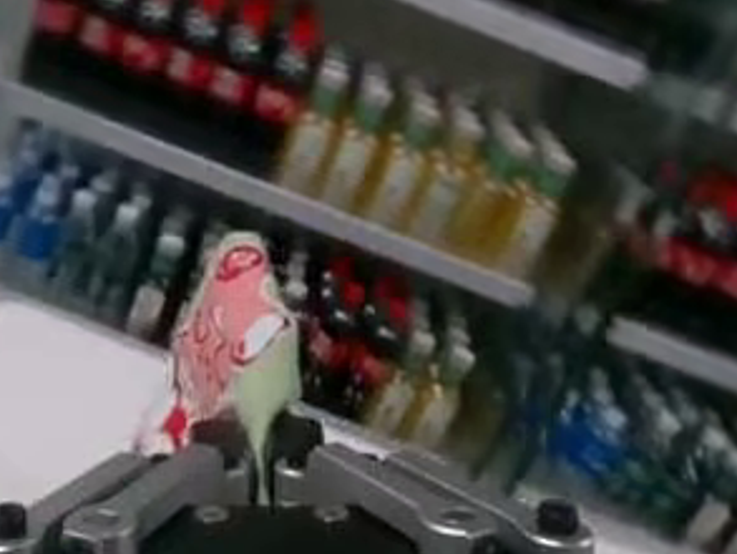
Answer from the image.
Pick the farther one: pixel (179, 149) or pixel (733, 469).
pixel (733, 469)
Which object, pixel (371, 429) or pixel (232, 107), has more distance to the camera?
pixel (371, 429)
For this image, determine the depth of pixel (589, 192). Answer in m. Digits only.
1.30
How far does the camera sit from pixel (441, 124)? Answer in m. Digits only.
1.30
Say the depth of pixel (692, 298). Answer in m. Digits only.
1.41
